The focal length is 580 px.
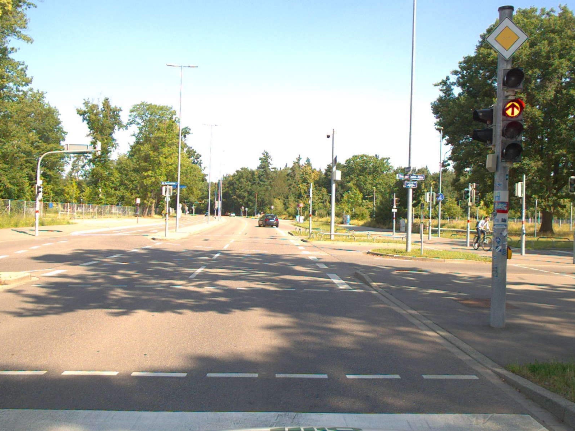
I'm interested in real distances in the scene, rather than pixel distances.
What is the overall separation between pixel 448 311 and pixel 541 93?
43245mm

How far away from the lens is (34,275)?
13.7 m

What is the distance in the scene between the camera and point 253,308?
9385mm

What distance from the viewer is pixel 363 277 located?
14104 mm

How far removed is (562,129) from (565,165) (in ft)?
29.3

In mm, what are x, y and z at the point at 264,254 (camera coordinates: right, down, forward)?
(-875, 1404, 22016)

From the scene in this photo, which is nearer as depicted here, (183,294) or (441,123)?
(183,294)

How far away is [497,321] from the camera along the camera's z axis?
7992 millimetres

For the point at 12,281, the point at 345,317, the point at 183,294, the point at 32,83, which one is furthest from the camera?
the point at 32,83

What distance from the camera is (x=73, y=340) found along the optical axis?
689 cm

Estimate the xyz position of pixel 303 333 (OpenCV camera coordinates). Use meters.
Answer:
(0.20, 1.45, 7.48)

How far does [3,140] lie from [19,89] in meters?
5.89

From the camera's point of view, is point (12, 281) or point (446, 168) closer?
point (12, 281)

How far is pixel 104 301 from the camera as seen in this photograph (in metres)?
9.93

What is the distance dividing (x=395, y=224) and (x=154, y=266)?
48.5 m

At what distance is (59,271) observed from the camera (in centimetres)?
1453

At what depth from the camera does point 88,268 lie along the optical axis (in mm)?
15434

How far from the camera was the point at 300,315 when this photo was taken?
8.79 metres

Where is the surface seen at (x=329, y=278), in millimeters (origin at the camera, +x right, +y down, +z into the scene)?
(997, 1454, 13959)

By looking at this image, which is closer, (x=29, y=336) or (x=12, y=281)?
(x=29, y=336)

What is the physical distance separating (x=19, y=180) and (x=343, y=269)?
151 feet

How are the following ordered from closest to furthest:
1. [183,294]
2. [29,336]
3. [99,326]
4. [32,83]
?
[29,336]
[99,326]
[183,294]
[32,83]

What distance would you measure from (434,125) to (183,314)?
5069 centimetres
